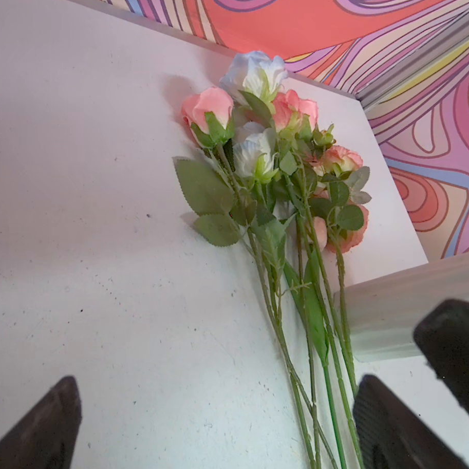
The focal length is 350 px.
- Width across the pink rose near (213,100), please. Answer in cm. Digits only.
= 4.9
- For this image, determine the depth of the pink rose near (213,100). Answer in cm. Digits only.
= 36.0
